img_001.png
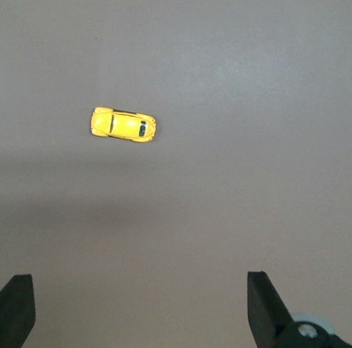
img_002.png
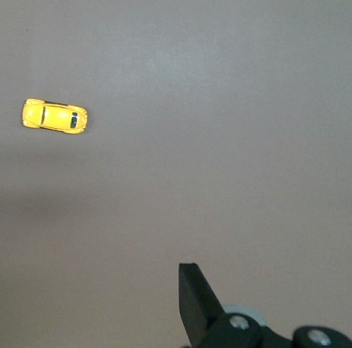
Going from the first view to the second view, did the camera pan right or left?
right

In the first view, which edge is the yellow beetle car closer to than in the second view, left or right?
right

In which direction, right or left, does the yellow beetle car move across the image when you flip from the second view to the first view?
right

